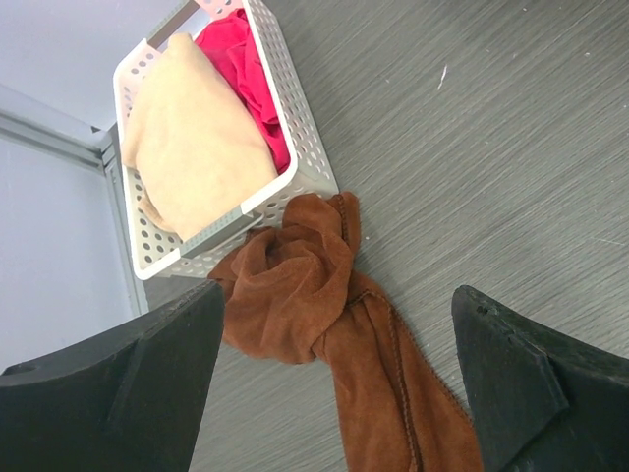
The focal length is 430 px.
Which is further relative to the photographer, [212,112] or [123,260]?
[123,260]

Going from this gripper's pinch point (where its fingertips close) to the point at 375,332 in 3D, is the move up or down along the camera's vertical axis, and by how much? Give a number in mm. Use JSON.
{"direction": "down", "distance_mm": 59}

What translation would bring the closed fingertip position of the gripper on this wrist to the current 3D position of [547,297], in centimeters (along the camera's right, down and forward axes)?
(15.6, 2.4, 13.7)

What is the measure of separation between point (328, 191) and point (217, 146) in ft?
0.354

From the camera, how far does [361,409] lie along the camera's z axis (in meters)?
0.331

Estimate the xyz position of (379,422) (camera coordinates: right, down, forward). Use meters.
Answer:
(0.050, 0.142, 0.319)

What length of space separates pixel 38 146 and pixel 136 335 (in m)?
0.702

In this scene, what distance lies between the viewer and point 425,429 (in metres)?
0.301

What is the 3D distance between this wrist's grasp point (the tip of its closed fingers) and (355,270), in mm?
212

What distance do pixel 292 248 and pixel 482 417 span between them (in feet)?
0.863

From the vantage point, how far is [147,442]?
95mm

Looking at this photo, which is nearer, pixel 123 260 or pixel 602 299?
pixel 602 299

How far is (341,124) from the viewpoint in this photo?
1.402 ft

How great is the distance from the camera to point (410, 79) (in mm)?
393

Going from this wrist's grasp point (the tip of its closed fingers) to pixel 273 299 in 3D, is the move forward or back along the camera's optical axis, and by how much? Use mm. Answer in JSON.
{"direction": "forward", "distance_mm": 189}

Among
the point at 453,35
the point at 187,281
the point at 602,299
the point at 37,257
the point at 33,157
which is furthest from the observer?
the point at 33,157

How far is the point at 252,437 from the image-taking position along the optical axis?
1.322 feet

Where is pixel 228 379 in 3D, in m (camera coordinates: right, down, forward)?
(-0.086, 0.145, 0.435)

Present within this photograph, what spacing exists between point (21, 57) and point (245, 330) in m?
0.509

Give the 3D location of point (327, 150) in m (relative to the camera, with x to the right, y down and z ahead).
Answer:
(0.014, -0.086, 0.429)

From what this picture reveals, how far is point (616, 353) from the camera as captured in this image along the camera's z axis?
0.256m

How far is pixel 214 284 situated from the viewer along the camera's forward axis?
14.4cm

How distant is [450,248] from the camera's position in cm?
33.4

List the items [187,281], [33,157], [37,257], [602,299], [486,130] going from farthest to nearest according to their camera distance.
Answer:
[33,157] → [37,257] → [187,281] → [486,130] → [602,299]

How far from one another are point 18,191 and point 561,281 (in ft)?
2.184

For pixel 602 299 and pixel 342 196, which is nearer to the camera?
pixel 602 299

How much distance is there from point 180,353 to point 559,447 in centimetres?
8.8
